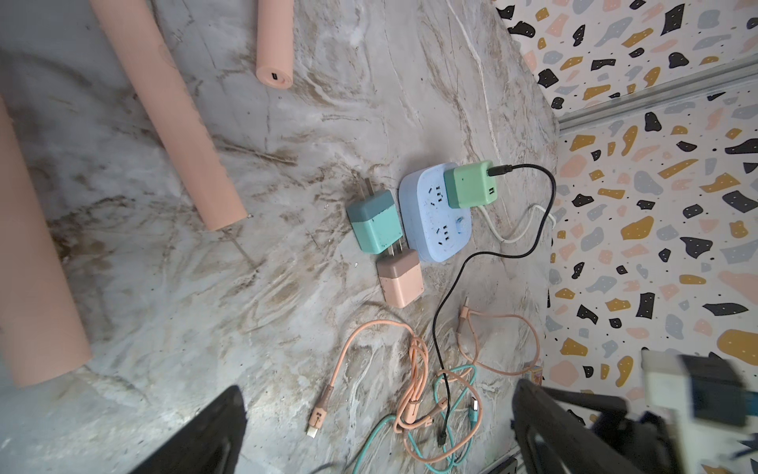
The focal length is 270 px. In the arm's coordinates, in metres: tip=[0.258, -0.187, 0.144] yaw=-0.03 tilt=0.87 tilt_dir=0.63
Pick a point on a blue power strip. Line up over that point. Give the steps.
Blue power strip: pixel (438, 226)
Where the gripper would land: (250, 324)
Error right in the image ≈ 0.184 m
Error up in the image ≈ 0.075 m
Image right, in the arm's axes = (cos(yaw), sin(yaw)) = (cos(-0.03), sin(-0.03)) = (1.000, -0.030)
Image up, in the arm's axes = (-sin(yaw), cos(yaw)) = (0.030, 1.000)
Move = error right × image right + error up × image up = 0.184 × (1.000, -0.030) + 0.075 × (0.030, 1.000) = (0.186, 0.069) m
Goal = tip + move = (0.258, -0.187) + (0.186, 0.069) = (0.444, -0.118) m
Distance to move = √(0.186² + 0.069²) = 0.198 m
Lined up to begin with (within 0.02 m)? 0.198 ≥ 0.02, so no
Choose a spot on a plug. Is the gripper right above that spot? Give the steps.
Plug: pixel (398, 269)
Where the gripper would land: (250, 324)
Error right in the image ≈ 0.126 m
Error up in the image ≈ 0.033 m
Image right, in the arm's axes = (cos(yaw), sin(yaw)) = (cos(-0.03), sin(-0.03)) = (1.000, -0.030)
Image up, in the arm's axes = (-sin(yaw), cos(yaw)) = (0.030, 1.000)
Move = error right × image right + error up × image up = 0.126 × (1.000, -0.030) + 0.033 × (0.030, 1.000) = (0.127, 0.029) m
Goal = tip + move = (0.258, -0.187) + (0.127, 0.029) = (0.385, -0.158) m
Distance to move = √(0.127² + 0.029²) = 0.130 m
Lined up (within 0.02 m)? 0.130 ≥ 0.02, so no
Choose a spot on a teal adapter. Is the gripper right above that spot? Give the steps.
Teal adapter: pixel (372, 214)
Where the gripper would land: (250, 324)
Error right in the image ≈ 0.091 m
Error up in the image ≈ 0.079 m
Image right, in the arm's axes = (cos(yaw), sin(yaw)) = (cos(-0.03), sin(-0.03)) = (1.000, -0.030)
Image up, in the arm's axes = (-sin(yaw), cos(yaw)) = (0.030, 1.000)
Move = error right × image right + error up × image up = 0.091 × (1.000, -0.030) + 0.079 × (0.030, 1.000) = (0.093, 0.076) m
Goal = tip + move = (0.258, -0.187) + (0.093, 0.076) = (0.351, -0.111) m
Distance to move = √(0.093² + 0.076²) = 0.120 m
Lined up (within 0.02 m)? 0.120 ≥ 0.02, so no
